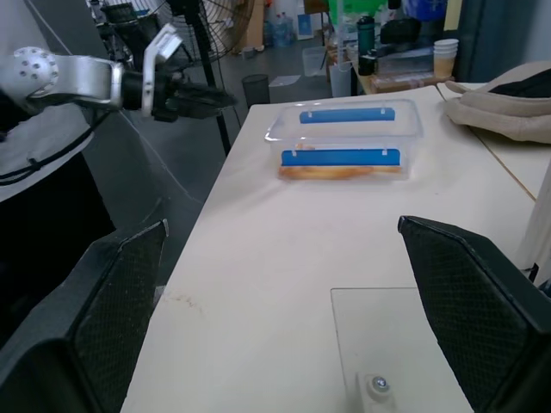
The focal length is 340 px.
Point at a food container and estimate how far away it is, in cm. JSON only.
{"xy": [328, 139], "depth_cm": 40.4}
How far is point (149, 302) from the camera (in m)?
0.084
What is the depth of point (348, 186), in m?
0.425
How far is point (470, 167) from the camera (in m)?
0.416
